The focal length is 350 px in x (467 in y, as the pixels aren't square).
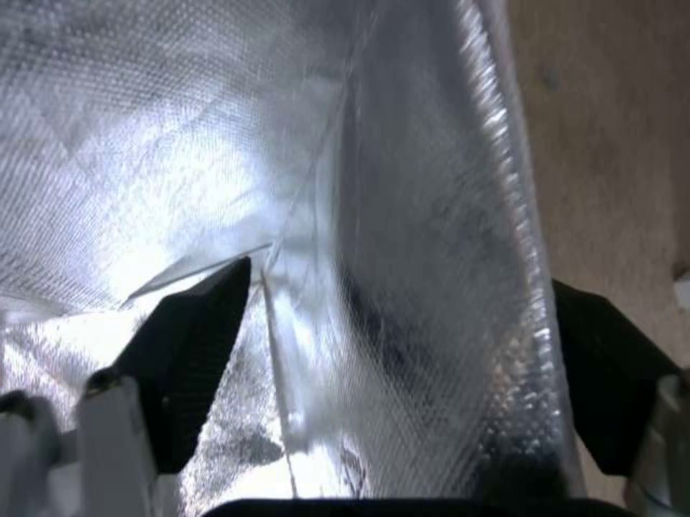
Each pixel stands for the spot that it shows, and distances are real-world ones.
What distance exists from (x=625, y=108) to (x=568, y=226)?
0.212m

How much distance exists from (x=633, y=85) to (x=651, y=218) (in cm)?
16.3

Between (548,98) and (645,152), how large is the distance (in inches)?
7.17

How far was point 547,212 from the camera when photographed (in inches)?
16.61

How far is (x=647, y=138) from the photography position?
51.8 centimetres

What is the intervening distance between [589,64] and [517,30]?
0.420 ft

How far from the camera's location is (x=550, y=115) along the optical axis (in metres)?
0.463

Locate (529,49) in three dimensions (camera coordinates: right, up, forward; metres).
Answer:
(0.250, 0.214, 0.474)

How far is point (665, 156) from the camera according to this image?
524 millimetres

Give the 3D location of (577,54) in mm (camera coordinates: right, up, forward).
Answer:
(335, 221, 502)

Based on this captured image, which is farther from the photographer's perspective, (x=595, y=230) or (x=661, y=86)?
(x=661, y=86)

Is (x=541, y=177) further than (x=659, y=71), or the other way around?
(x=659, y=71)

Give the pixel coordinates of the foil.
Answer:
(402, 179)

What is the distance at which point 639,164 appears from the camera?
502mm

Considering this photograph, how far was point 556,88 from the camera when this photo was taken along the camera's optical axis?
476 mm

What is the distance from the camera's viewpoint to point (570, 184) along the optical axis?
1.470 ft

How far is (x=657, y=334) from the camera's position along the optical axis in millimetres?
447

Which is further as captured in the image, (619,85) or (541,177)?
(619,85)
